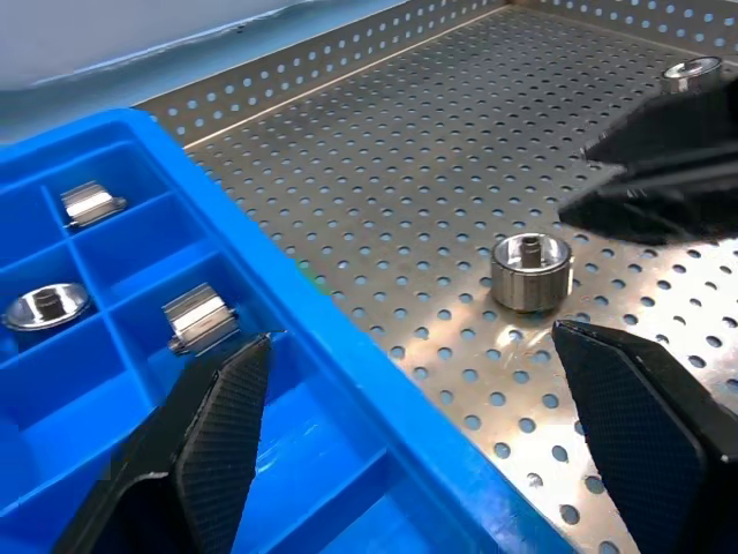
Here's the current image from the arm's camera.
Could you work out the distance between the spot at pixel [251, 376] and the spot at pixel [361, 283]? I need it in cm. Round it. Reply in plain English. Around 18 cm, point to point.
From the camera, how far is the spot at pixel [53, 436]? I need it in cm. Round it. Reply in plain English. 19 cm from the camera.
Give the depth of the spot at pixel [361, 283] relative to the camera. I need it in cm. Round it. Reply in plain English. 27 cm from the camera.
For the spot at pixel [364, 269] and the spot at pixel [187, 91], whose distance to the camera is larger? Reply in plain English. The spot at pixel [187, 91], it's more distant.
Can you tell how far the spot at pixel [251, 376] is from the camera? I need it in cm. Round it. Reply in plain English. Roughly 9 cm.
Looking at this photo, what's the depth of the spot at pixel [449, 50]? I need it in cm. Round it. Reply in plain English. Close to 46 cm.
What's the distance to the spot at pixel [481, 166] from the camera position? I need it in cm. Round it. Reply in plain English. 34 cm from the camera.
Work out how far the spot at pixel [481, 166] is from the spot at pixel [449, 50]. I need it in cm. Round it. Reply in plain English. Around 20 cm, point to point.
